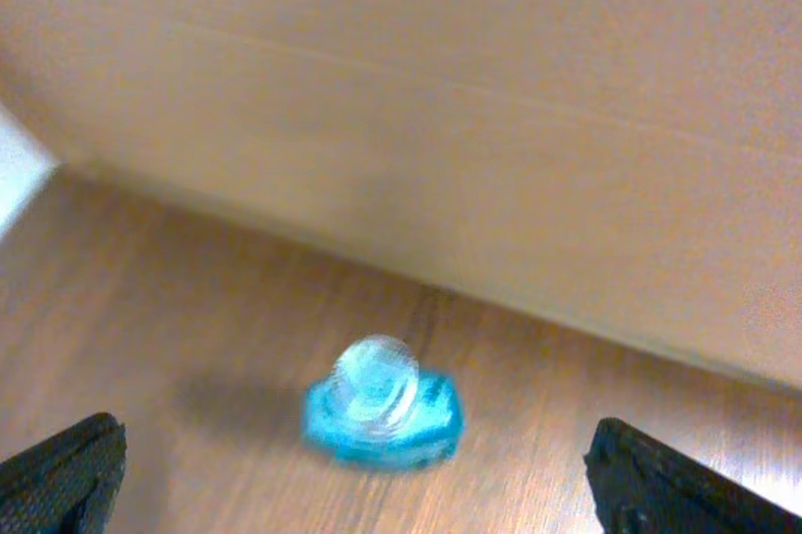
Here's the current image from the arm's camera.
### What's the straight-line gap from fingertip to the blue mouthwash bottle? A rough figure will do.
Approximately 0.17 metres

